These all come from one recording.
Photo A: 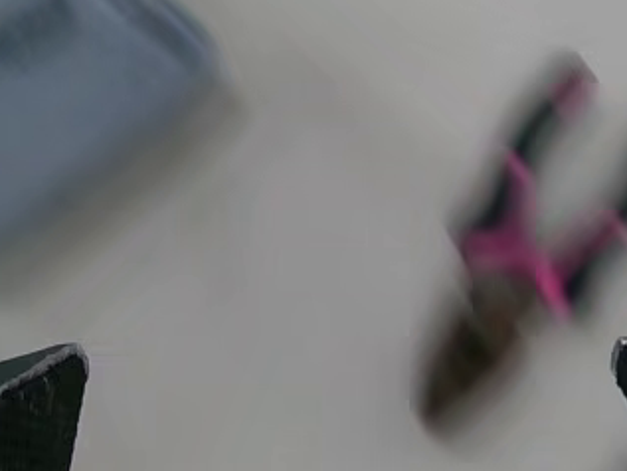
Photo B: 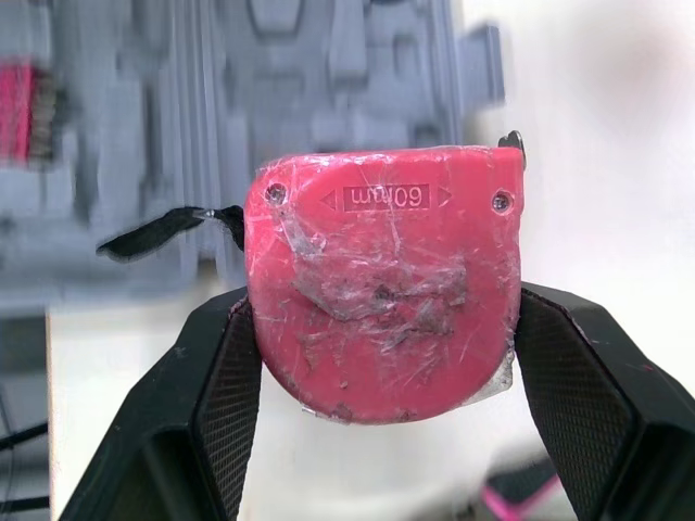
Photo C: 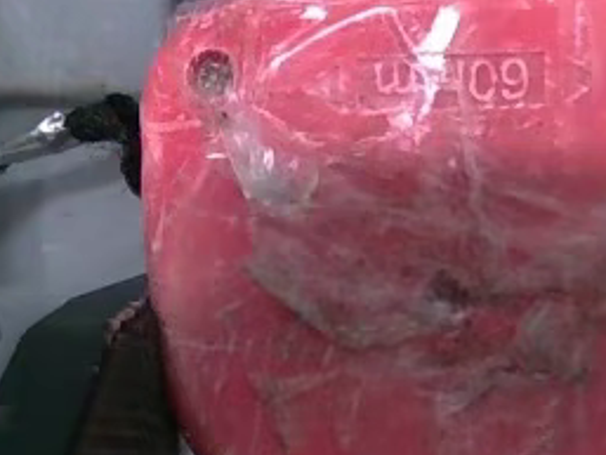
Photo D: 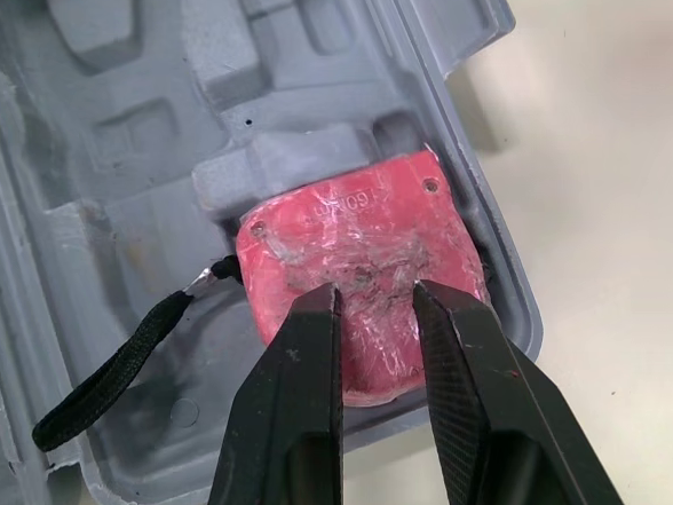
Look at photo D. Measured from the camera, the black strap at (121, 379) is 10.7 cm away.
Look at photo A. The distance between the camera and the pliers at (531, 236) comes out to 26.4 cm.
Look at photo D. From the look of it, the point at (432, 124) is 12.3 cm from the camera.
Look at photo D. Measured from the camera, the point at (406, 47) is 12.3 cm away.
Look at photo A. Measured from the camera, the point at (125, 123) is 25.2 cm away.
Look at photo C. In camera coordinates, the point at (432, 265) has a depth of 8.2 cm.
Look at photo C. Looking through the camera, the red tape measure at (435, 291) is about 8.3 cm away.
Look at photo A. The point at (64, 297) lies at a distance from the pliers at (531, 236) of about 15.4 cm.
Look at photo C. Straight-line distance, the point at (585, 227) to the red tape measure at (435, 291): 1.5 cm.
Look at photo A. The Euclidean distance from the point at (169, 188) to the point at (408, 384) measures 10.2 cm.
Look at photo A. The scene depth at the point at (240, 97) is 28.2 cm.
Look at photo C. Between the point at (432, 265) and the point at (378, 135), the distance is 1.3 cm.
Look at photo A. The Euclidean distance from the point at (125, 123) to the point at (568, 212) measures 15.3 cm.
